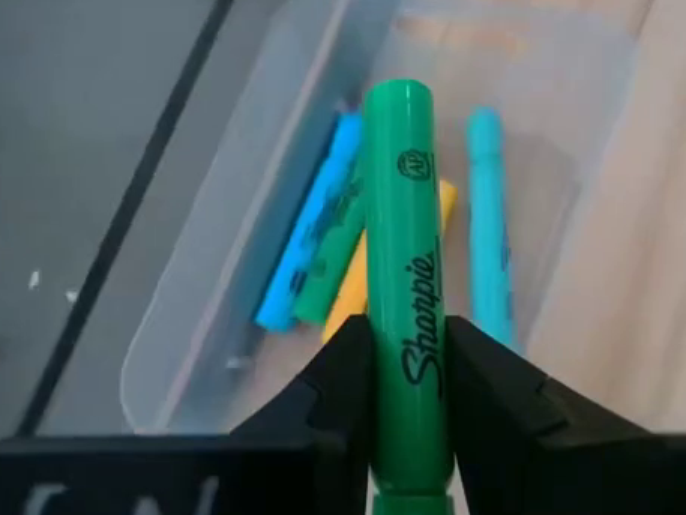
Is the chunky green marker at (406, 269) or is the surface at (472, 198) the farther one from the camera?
The surface at (472, 198) is more distant.
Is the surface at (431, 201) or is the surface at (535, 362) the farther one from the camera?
The surface at (535, 362) is more distant.
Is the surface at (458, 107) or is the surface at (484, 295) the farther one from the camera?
The surface at (458, 107) is more distant.
